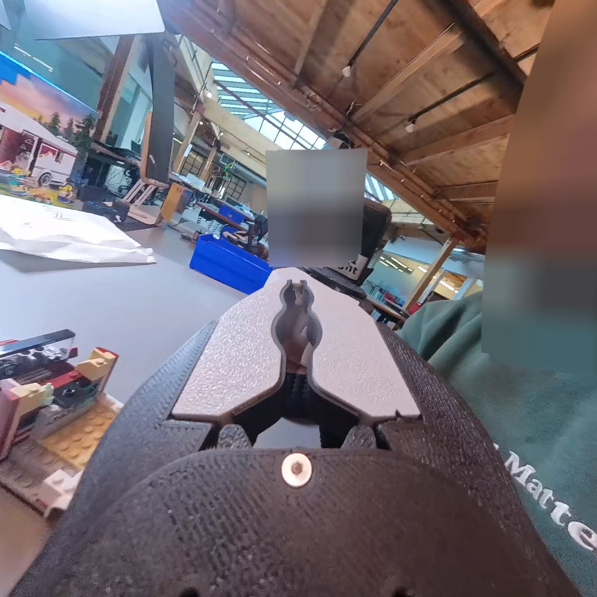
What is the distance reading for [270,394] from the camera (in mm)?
69

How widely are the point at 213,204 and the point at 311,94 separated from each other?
287.9 cm

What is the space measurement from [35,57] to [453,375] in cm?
670.0

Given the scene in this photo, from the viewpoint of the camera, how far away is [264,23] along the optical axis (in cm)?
367.9

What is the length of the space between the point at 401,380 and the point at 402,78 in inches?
166.34

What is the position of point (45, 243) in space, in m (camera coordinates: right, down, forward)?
(-0.352, -0.076, 0.348)

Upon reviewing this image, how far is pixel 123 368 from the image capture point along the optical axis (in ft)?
0.860

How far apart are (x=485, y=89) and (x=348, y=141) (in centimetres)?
200.9

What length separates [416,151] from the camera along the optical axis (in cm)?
457.7

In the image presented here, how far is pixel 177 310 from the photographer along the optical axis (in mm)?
428

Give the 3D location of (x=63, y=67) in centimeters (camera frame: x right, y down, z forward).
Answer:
(-381.6, -375.0, 407.4)

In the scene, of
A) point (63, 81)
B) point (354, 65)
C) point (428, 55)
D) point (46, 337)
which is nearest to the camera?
point (46, 337)

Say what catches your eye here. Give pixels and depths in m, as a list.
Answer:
- white paper bag [64, 232]: 0.390 m

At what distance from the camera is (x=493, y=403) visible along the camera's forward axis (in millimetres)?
244

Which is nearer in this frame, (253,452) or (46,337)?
(253,452)

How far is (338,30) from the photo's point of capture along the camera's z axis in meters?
3.161

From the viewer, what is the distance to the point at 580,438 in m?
0.185

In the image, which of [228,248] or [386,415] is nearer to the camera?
[386,415]
